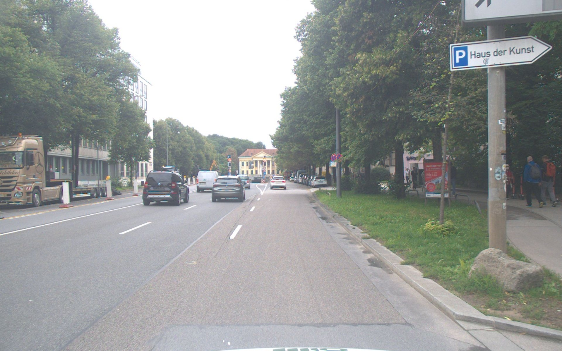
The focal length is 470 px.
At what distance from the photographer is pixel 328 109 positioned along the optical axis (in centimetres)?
3016

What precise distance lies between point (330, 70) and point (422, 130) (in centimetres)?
1065

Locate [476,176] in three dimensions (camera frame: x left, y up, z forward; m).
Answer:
(-14.05, -0.30, 34.86)

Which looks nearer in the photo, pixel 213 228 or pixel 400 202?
pixel 213 228

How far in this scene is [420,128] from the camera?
47.6ft

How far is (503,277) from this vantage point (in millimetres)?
5608

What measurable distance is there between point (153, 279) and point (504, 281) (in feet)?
15.5

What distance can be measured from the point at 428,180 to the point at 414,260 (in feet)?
33.9

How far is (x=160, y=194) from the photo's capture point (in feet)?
73.5

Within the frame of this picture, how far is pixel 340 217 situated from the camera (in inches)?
637

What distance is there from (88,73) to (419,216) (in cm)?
3254

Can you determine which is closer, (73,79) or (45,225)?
(45,225)

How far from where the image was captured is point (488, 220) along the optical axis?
43.0 ft

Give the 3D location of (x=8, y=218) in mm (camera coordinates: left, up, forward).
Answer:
(10884, -1712, 18580)

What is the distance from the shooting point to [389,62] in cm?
1451

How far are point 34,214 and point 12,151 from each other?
20.6ft

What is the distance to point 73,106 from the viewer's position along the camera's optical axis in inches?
1394

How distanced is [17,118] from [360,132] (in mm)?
23837

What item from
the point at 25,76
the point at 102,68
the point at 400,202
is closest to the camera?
the point at 400,202

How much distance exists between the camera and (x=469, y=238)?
934cm

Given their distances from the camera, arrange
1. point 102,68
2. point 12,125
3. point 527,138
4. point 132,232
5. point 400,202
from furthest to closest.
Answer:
1. point 102,68
2. point 12,125
3. point 527,138
4. point 400,202
5. point 132,232

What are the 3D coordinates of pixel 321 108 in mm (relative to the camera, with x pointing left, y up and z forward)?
(-2274, 3837, 29626)

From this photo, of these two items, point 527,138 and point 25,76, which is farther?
point 25,76
